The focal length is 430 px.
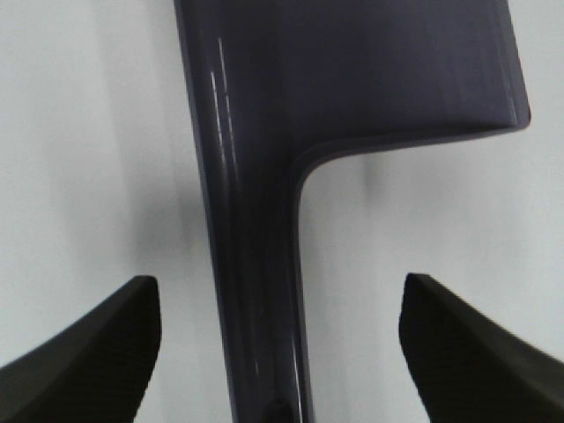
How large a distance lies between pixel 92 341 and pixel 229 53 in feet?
0.34

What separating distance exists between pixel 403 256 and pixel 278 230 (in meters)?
0.05

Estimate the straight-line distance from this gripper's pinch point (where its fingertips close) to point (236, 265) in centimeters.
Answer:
4.7

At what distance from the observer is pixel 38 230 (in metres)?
0.16

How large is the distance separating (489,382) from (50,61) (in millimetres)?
162

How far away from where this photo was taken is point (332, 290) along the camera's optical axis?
0.572ft

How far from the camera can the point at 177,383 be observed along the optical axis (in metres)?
0.18

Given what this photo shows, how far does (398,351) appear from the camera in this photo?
180mm

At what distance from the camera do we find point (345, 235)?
171 millimetres

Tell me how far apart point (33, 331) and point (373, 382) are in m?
0.14

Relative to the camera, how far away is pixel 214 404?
179 millimetres

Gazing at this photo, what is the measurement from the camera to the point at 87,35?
15.4cm

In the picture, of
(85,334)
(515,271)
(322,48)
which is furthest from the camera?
(515,271)

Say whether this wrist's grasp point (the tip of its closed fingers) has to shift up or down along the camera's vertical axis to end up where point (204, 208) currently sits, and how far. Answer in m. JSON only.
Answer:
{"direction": "up", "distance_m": 0.026}

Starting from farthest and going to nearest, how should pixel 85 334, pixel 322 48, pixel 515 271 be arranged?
pixel 515 271 → pixel 322 48 → pixel 85 334

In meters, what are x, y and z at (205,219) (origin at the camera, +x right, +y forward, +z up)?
(-0.029, 0.166, -0.011)

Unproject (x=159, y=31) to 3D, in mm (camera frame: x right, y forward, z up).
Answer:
(-43, 155, 57)

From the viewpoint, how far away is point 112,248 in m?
0.17

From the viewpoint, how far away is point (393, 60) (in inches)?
6.12

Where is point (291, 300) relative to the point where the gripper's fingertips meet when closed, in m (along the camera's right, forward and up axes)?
(0.004, 0.047, -0.010)

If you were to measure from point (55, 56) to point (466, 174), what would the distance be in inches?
6.19

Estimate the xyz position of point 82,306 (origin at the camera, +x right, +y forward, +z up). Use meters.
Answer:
(-0.076, 0.169, -0.044)

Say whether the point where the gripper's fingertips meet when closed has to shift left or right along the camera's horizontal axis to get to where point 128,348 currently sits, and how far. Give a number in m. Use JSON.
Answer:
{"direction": "left", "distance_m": 0.034}

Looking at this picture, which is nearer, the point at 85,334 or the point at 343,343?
the point at 85,334

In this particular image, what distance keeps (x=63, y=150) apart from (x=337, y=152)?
10.0 cm

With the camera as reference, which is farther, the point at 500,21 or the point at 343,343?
the point at 343,343
